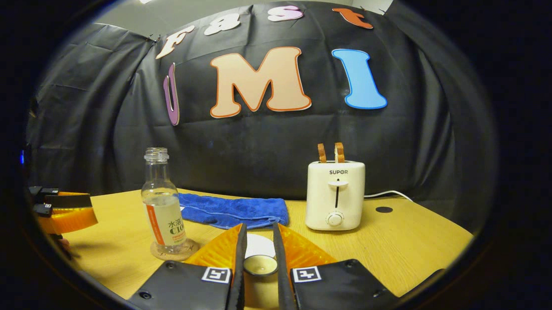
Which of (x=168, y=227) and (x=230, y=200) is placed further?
(x=230, y=200)

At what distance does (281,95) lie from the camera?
53.5 cm

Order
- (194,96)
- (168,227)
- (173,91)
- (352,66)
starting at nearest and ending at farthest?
(168,227) < (352,66) < (173,91) < (194,96)

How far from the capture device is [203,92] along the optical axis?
58.6 cm

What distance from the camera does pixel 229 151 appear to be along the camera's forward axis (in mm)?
600

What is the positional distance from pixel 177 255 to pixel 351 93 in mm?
696

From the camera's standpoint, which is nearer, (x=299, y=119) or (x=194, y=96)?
(x=299, y=119)

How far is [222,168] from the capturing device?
622 mm

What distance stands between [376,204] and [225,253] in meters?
0.540

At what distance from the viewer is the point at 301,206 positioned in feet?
1.685

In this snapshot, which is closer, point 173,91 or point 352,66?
point 352,66

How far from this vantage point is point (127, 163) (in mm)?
632

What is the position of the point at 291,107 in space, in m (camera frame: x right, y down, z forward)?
(0.057, -0.188, 0.534)

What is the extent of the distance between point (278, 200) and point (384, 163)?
40.2 cm

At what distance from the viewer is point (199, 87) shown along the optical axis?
1.929 ft

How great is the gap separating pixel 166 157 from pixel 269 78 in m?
0.492

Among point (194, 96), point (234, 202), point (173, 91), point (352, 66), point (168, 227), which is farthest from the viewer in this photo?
point (194, 96)

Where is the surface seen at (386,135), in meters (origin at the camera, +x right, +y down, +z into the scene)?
(0.389, -0.077, 0.457)

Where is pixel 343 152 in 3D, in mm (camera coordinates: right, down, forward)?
(173, -8, 384)

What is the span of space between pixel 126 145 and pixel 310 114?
1.056 m

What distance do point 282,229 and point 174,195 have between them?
0.583 ft

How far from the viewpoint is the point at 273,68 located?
529 mm

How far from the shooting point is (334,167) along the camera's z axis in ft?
0.984
